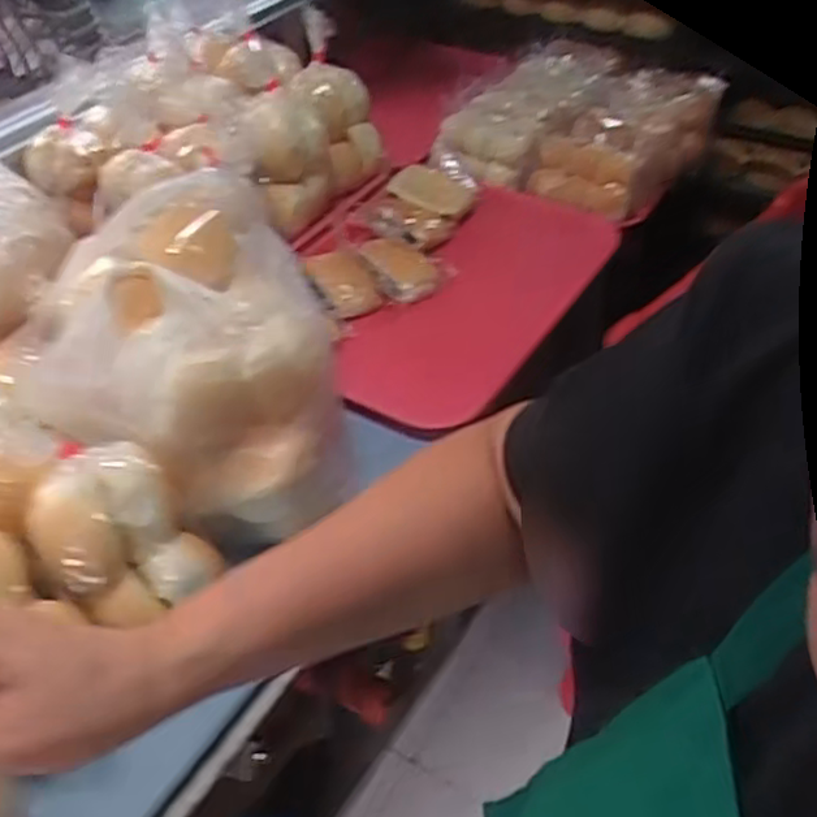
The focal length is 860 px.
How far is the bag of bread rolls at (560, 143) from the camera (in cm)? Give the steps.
Edge pixels: (462, 93), (698, 158)
Actual span ≈ 32.7 cm
Span in pixels = sqrt((698 - 462)^2 + (158 - 93)^2) = 245 px
Depth = focal length * actual span / span in pixels = 860 * 32.7 / 245 = 114.8 cm
